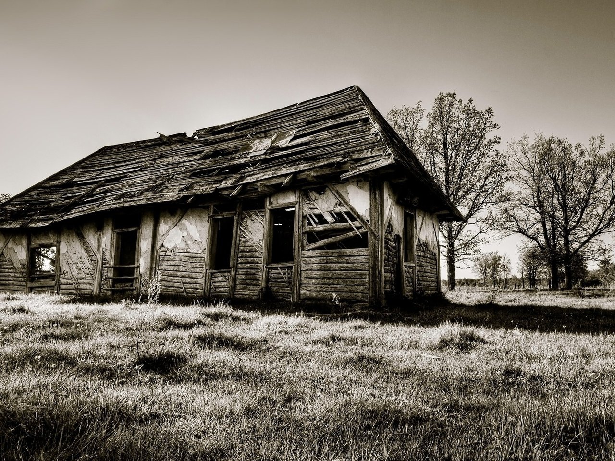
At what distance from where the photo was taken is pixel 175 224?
11422 mm

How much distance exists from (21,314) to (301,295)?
219 inches

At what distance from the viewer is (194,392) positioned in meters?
2.72

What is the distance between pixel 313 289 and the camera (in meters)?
8.92

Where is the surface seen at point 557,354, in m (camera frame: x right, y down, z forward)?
(2.97, 1.48, 4.25)

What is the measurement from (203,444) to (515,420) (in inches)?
78.2

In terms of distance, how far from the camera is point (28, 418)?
1978 millimetres

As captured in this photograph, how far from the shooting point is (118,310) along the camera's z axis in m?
6.71

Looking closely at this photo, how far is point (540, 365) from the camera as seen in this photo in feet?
12.3

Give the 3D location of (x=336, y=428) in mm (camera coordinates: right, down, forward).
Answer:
(179, 1218, 2195)

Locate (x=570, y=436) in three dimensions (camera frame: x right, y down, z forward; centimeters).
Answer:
(163, 127, 221)

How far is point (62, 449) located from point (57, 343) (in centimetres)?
275

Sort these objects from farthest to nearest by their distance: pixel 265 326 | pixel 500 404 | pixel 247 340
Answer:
pixel 265 326
pixel 247 340
pixel 500 404

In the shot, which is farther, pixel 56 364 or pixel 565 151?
pixel 565 151

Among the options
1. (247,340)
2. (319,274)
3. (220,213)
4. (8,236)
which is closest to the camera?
(247,340)

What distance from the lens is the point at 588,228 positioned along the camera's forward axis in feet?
69.3

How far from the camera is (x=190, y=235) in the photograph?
11.1 meters

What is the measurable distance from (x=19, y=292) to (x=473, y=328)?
15939 millimetres

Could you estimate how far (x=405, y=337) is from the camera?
5.04m

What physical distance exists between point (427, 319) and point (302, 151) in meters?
5.68

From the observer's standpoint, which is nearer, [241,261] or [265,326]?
[265,326]

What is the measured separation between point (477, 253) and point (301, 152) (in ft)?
38.8

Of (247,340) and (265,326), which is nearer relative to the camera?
(247,340)
